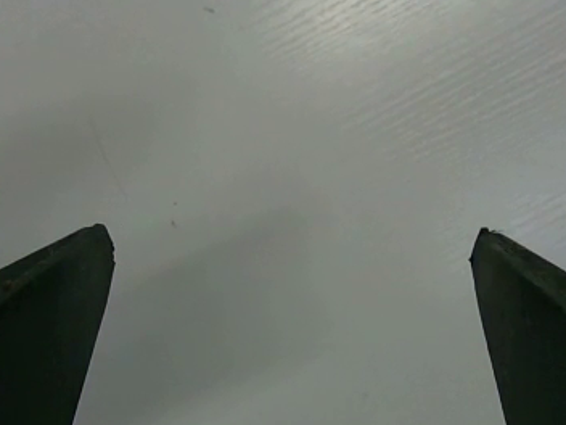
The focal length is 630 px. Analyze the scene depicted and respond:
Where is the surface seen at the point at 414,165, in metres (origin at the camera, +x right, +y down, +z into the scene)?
(0.060, -0.022, 0.286)

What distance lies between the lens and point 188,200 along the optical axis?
0.280 meters

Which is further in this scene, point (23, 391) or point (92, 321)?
point (92, 321)

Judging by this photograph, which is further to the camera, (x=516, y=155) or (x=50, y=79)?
(x=516, y=155)

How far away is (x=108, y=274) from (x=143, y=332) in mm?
143

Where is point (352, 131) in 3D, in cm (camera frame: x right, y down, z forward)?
(3.2, -3.7, 28.0)

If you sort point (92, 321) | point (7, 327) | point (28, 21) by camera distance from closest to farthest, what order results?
1. point (7, 327)
2. point (92, 321)
3. point (28, 21)

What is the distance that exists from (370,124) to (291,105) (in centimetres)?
3.7

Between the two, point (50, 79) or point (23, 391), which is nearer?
point (23, 391)

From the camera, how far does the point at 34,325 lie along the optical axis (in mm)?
114

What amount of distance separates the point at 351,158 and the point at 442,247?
2.43 inches

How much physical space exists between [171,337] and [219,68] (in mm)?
122

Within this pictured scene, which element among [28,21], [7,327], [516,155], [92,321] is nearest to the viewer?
[7,327]

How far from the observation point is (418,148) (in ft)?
0.935

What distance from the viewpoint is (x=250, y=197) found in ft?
0.926

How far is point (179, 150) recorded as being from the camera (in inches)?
10.83

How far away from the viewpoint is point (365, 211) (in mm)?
289

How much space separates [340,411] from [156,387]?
87 millimetres

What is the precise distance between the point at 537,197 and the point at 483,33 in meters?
0.083

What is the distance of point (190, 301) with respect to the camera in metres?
0.290

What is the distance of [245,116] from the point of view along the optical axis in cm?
27.5

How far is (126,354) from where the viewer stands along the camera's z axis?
11.49 inches

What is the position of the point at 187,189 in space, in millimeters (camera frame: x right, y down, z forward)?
(-42, -11, 279)
